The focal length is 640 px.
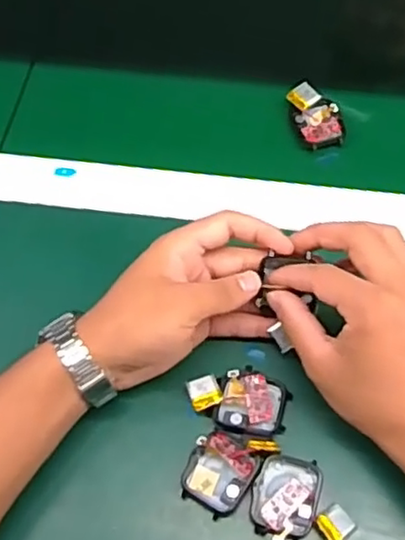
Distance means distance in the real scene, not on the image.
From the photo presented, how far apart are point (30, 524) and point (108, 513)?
45 mm

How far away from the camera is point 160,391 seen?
0.403 m

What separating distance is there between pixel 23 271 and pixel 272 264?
18.2 cm

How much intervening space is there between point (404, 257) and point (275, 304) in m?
0.080

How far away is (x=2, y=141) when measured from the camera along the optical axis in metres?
0.520

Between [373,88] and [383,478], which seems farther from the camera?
[373,88]

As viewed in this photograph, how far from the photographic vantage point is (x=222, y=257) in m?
0.403

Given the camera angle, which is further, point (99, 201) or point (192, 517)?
point (99, 201)

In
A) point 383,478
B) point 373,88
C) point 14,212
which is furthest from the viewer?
point 373,88

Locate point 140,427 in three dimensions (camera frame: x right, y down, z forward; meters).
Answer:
(-0.038, 0.097, 0.394)

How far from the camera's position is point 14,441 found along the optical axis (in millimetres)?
352

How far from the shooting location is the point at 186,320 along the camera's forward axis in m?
0.366

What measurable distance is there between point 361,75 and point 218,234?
85.1 centimetres

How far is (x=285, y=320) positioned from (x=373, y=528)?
0.134m

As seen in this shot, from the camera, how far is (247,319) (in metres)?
0.412

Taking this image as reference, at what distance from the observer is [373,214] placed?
481mm

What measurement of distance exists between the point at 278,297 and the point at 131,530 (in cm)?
16.3

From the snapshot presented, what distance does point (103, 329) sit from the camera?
362 millimetres

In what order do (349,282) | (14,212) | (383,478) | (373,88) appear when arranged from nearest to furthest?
(349,282), (383,478), (14,212), (373,88)

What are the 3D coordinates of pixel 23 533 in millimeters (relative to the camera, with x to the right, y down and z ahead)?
(-104, 153, 371)

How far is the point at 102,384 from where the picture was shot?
14.95 inches

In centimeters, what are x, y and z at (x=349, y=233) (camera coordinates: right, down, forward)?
(8.4, -2.1, 36.5)

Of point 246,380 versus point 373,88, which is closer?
point 246,380
